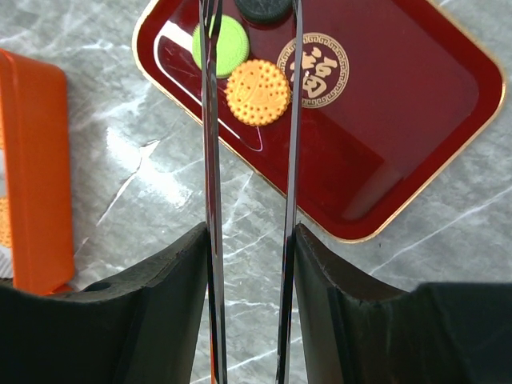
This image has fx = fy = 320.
Relative to the red tray at pixel (399, 104), is the camera's pointing error a leftward one?
yes
For the part of the red tray at pixel (399, 104) to be kept by the crop, which half of the frame should be trimmed off, right or left?
left
